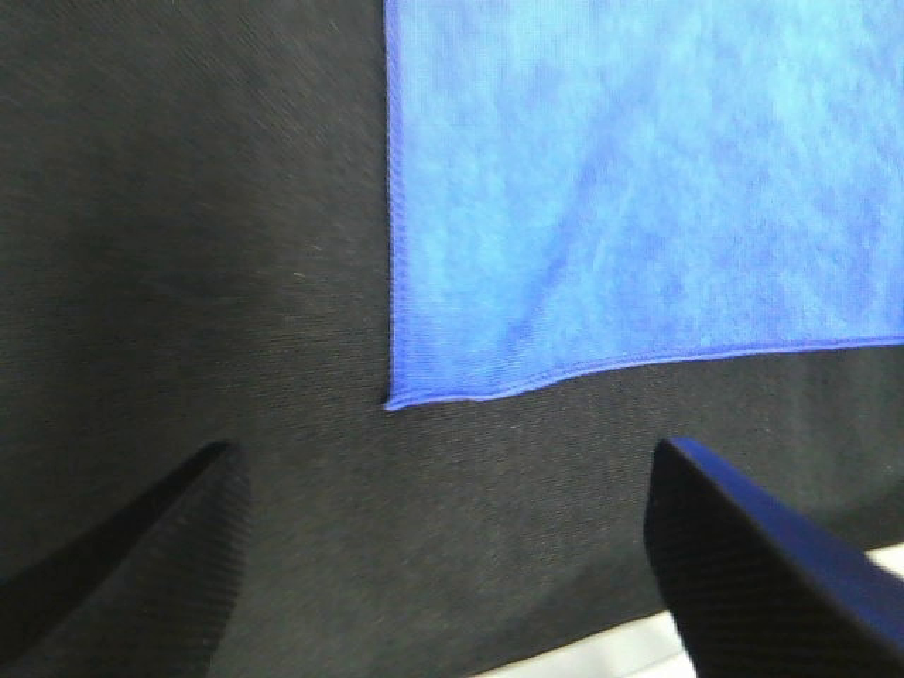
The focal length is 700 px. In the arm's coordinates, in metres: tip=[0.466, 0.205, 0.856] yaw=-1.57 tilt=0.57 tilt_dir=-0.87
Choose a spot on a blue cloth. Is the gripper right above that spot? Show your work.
Blue cloth: at (632, 182)
Where the gripper would land: (282, 401)
Gap right in the image ≈ 0.149 m
Gap up in the image ≈ 0.084 m
Image right, in the arm's axes = (cos(yaw), sin(yaw)) = (cos(-1.57), sin(-1.57)) = (0.001, -1.000)
Image up, in the arm's axes = (-sin(yaw), cos(yaw)) = (1.000, 0.001)
Move = gap right * image right + gap up * image up = 0.149 * (0.001, -1.000) + 0.084 * (1.000, 0.001) = (0.084, -0.149) m
Goal = tip + move = (0.466, 0.205) + (0.084, -0.149) = (0.550, 0.056) m
Distance to move = sqrt(0.084^2 + (-0.149)^2) = 0.171 m
Lined up (within 0.02 m)? 0.171 >= 0.02, so no
